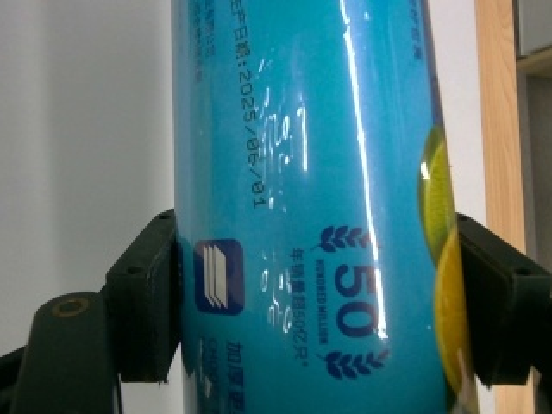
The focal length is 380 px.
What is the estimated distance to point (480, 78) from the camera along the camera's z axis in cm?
40.8

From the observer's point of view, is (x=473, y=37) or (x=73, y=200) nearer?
(x=73, y=200)

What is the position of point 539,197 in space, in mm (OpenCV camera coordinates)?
(969, -35, 1372)

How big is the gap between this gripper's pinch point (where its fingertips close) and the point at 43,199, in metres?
0.171

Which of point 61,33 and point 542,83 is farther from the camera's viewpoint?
point 542,83

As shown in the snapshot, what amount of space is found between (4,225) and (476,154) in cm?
39.4

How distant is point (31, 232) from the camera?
20.7 cm

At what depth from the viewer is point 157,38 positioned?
0.240 m

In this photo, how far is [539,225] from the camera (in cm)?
136.8

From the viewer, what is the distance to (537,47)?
1.208m

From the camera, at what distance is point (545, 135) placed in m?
1.403

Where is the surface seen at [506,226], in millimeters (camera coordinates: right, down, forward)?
(260, 22, 421)

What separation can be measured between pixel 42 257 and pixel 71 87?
3.93 inches

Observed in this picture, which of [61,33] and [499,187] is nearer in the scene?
[61,33]

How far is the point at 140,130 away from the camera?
0.234 m

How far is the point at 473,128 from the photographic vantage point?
37.3 cm

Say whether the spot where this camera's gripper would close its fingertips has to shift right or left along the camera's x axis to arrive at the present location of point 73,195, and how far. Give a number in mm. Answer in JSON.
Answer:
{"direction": "left", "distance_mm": 126}

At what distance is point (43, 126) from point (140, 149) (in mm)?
53

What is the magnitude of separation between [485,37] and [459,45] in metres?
0.075

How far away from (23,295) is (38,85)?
118 millimetres

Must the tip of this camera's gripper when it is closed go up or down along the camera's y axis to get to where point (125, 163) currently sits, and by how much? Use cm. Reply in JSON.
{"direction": "up", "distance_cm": 3.3}

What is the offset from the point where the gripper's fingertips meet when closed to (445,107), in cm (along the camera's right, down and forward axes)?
(15.3, -10.1, 24.3)

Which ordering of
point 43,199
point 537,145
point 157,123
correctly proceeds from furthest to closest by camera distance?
point 537,145
point 157,123
point 43,199

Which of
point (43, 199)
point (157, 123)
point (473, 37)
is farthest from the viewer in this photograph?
point (473, 37)

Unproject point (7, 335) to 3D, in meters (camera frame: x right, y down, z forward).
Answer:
(-0.145, 0.070, 0.201)

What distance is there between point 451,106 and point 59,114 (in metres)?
0.329

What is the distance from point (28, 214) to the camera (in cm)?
20.7
